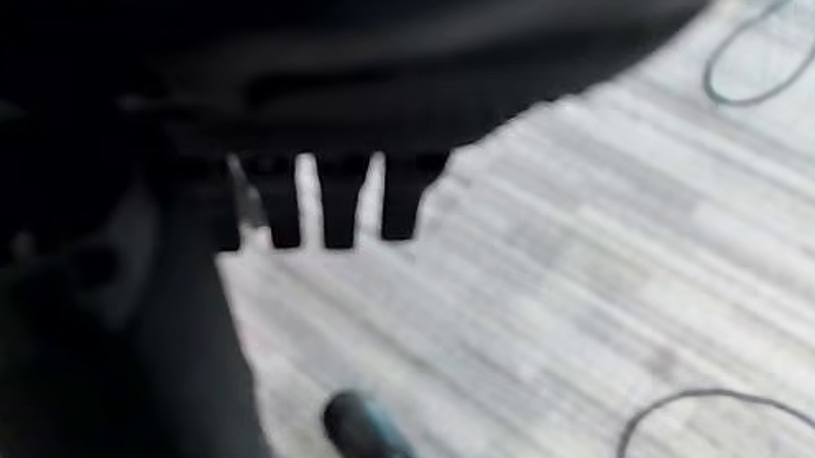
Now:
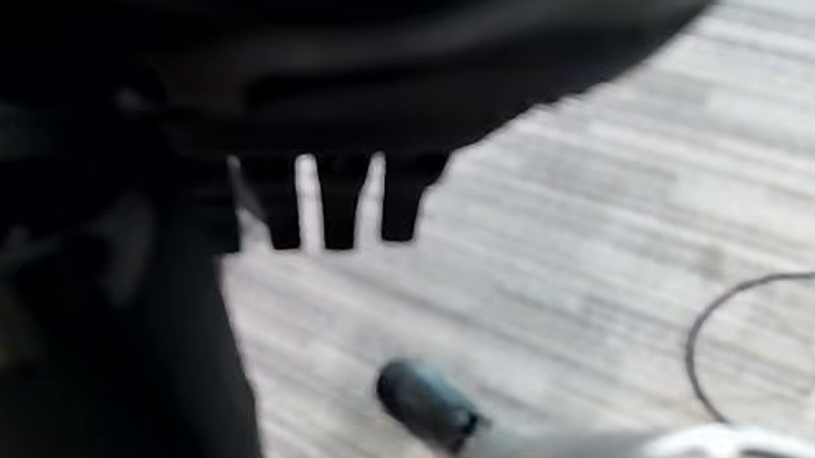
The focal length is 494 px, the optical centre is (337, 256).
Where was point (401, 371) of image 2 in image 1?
[351, 402]
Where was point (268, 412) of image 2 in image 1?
hidden
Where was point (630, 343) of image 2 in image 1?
[571, 422]
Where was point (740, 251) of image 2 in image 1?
[693, 359]
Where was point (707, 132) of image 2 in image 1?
[687, 239]
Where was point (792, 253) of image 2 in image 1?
[740, 372]
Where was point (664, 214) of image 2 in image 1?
[631, 307]
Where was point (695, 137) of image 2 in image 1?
[676, 241]
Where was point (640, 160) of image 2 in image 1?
[620, 250]
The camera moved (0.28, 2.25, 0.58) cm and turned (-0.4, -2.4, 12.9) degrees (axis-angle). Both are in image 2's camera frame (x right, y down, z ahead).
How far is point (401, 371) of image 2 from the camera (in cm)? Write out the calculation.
Same point in image 1: (351, 402)
Lens distortion: small
Corrected for the turn = (351, 402) rotated by (0.4, 2.4, -12.9) degrees = (403, 390)
Disparity in y = 390 − 371 = 19 px
Pixels from centre = 390 − 256 = 134 px
Depth = (focal length × move down − pixels from centre × move ahead) / disparity = (494 × 2.25 − 134 × 0.58) / 19 = (1111.5 − 77.72) / 19 = 1033.78 / 19 = 54.4 cm
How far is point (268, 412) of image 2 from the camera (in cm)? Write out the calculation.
Same point in image 1: hidden, so can't triangulate
Depth ≈ 60.4 cm
